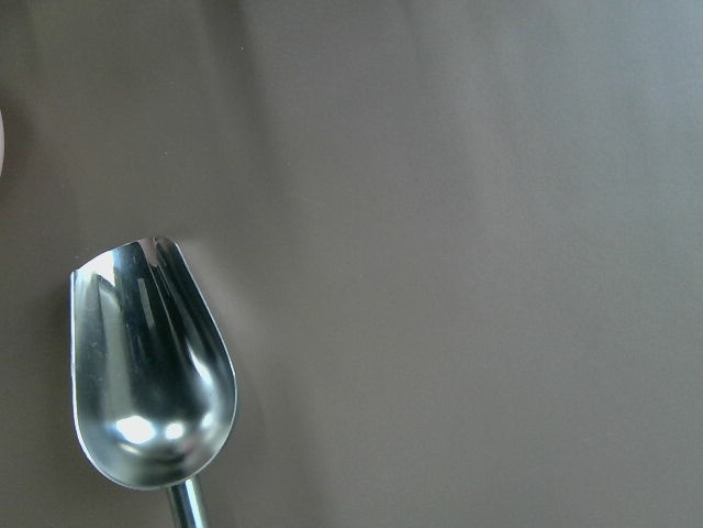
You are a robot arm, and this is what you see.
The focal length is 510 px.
Prompt: Give the depth of the spot at pixel (399, 453) relative to the camera. Measure in cm.
Response: Around 33.1 cm.

Prompt: Compute the depth of the spot at pixel (171, 454) in camera coordinates. Measure in cm.
Response: Around 30.1 cm.

Prompt: the spot at pixel (667, 178) further than 70 cm from cam
Response: Nope.

Prompt: Distance of the spot at pixel (105, 204) relative to the spot at pixel (565, 204)? Measure in cm.
Response: Around 29.8 cm.

Prompt: Depth of the spot at pixel (565, 204) from the viewer? Measure in cm.
Response: Around 32.8 cm.

Prompt: I need to know if the spot at pixel (105, 204) is closer than 80 cm to the camera.
Response: Yep.

